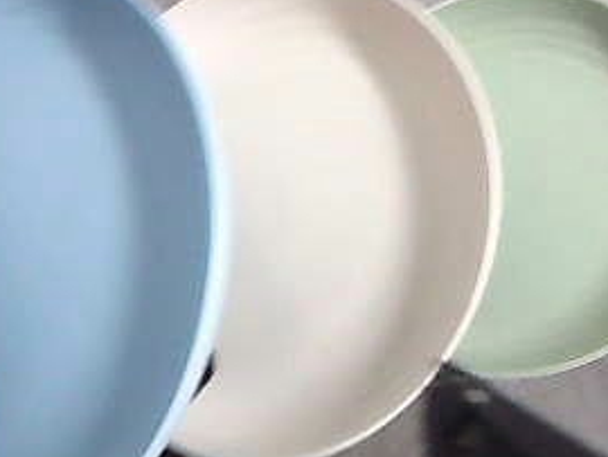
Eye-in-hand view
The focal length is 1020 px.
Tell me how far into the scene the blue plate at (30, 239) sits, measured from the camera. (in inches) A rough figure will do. 14 inches.
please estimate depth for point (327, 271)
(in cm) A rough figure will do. 41 centimeters.
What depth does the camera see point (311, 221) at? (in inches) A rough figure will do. 16 inches.
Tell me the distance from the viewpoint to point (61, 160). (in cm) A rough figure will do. 35 centimeters.
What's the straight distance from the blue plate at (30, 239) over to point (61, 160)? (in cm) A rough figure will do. 3 centimeters.
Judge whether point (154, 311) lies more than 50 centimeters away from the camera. No.
